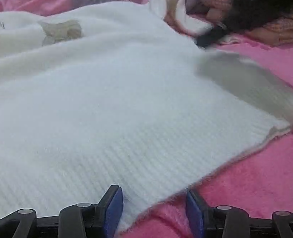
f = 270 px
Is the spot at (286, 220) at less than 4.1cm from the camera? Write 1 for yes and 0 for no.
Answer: 0
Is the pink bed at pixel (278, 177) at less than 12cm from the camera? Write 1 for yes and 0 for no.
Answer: 0
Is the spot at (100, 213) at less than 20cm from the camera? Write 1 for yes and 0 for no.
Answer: 1
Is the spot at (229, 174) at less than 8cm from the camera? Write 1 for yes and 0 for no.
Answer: 0
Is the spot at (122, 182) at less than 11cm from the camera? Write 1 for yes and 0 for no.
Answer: 0
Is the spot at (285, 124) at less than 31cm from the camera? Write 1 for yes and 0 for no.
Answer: 1
